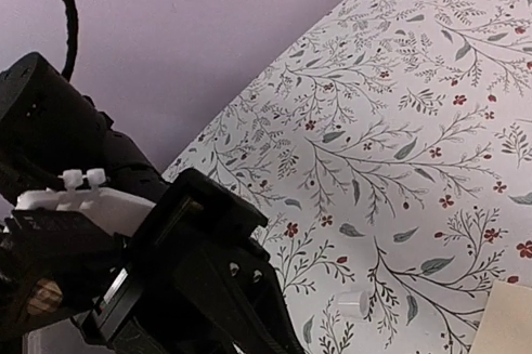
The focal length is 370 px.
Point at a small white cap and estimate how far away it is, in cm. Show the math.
Pixel: (353, 304)
Endpoints: (337, 306), (370, 304)
Span in the image = √((370 − 337)² + (306 − 304)²) = 33 px
True span ≈ 3.2 cm
Depth = focal length × true span / span in the image = 370 × 3.2 / 33 = 35.9 cm
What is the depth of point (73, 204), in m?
0.115
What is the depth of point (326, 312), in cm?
35.0
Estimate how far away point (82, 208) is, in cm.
11.9
